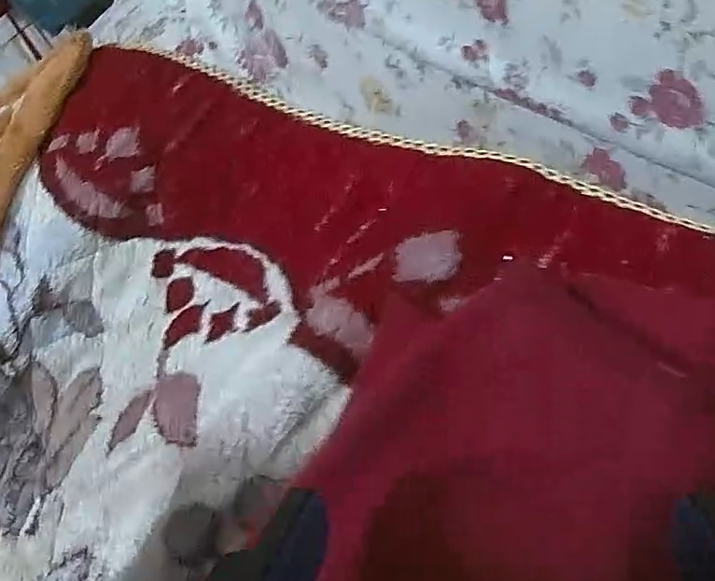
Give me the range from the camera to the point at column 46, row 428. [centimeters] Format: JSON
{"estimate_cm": 31.9}
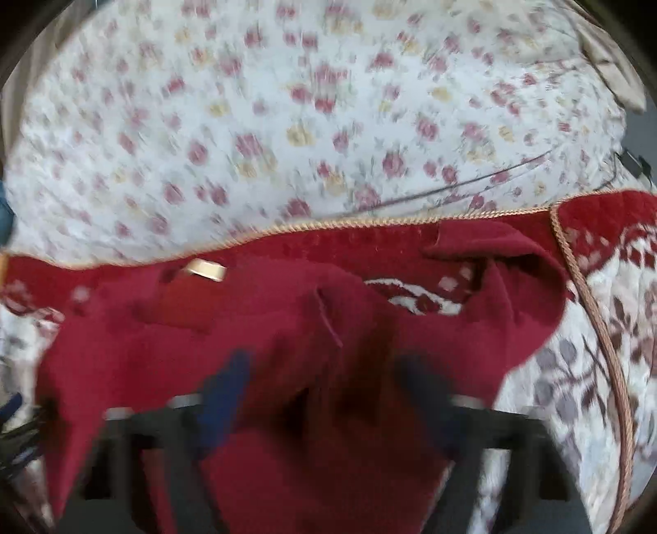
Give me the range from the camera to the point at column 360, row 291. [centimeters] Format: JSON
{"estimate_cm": 18.0}
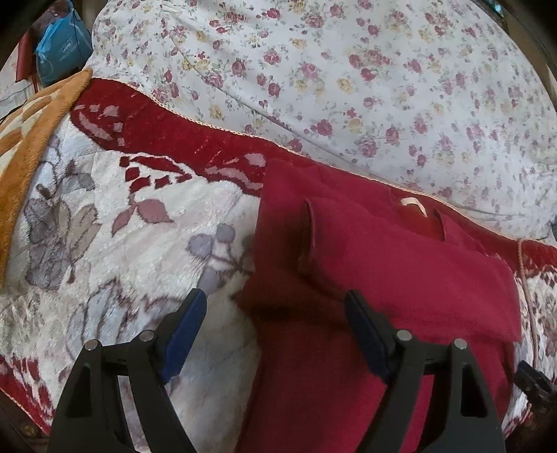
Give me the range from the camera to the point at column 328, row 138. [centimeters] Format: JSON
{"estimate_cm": 29.8}
